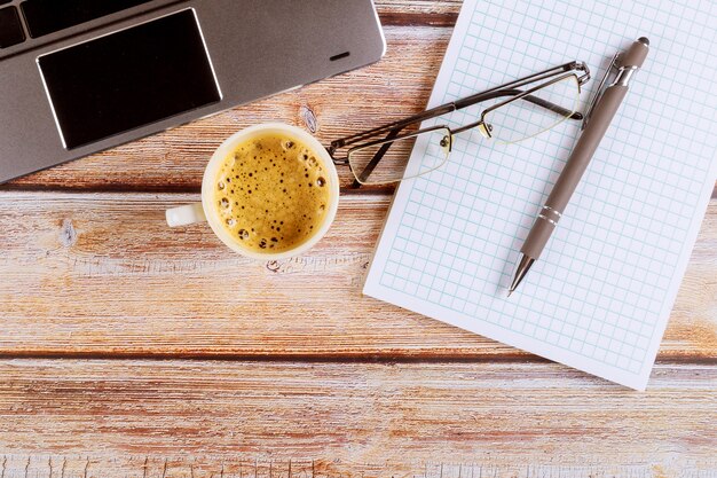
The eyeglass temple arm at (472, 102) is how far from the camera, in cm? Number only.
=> 49.5
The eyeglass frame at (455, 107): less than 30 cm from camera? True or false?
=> False.
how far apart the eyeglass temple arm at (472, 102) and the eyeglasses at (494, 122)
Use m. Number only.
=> 0.016
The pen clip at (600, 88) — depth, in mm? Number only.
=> 501
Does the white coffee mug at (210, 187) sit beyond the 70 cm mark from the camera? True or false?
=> False.
